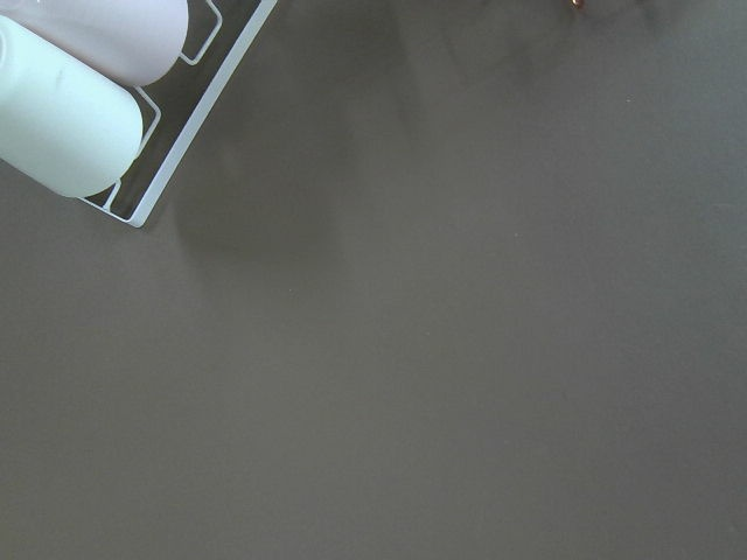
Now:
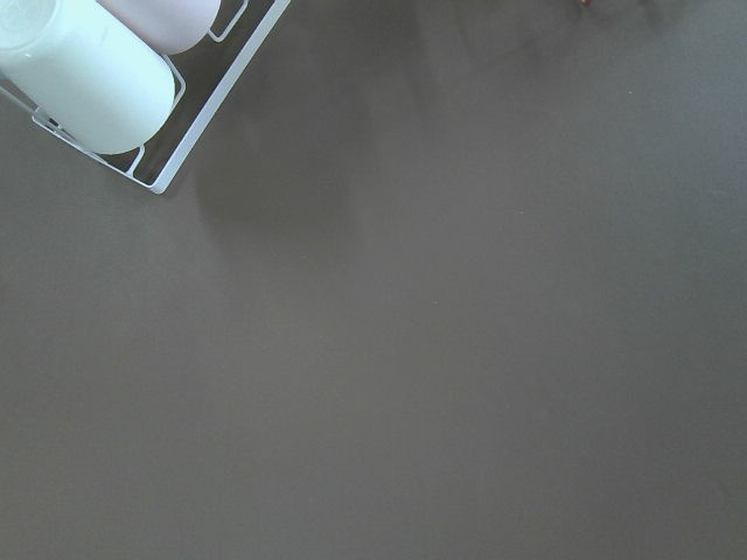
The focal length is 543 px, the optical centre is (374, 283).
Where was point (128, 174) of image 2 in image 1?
[105, 208]
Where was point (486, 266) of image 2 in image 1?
[480, 294]
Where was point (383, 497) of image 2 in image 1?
[380, 543]
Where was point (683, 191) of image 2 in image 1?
[688, 207]
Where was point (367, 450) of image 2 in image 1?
[362, 494]
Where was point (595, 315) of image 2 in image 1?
[598, 344]
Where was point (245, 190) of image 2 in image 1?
[227, 221]
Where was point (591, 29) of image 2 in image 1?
[584, 34]
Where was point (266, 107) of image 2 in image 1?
[245, 132]
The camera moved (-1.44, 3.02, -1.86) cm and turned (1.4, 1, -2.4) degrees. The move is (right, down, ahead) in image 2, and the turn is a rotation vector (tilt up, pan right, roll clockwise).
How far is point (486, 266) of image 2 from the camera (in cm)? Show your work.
In image 1: (480, 294)
Lens distortion: small
Without the rotation = (480, 294) rotated by (-1.4, -1, 2.4) degrees = (469, 311)
Disparity in y = 311 - 266 = 45 px
Pixels from centre = 311 - 283 = 28 px
Depth = (focal length * move down - pixels from centre * move ahead) / disparity = (543 * 3.02 - 28 * (-1.86)) / 45 = (1639.86 - (-52.08)) / 45 = 1691.94 / 45 = 37.6 cm
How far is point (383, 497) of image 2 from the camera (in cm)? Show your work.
In image 1: (380, 543)
Lens distortion: small
Without the rotation = (380, 543) rotated by (-1.4, -1, 2.4) degrees = (359, 559)
Disparity in y = 559 - 497 = 62 px
Pixels from centre = 559 - 283 = 276 px
Depth = (focal length * move down - pixels from centre * move ahead) / disparity = (543 * 3.02 - 276 * (-1.86)) / 62 = (1639.86 - (-513.36)) / 62 = 2153.22 / 62 = 34.7 cm
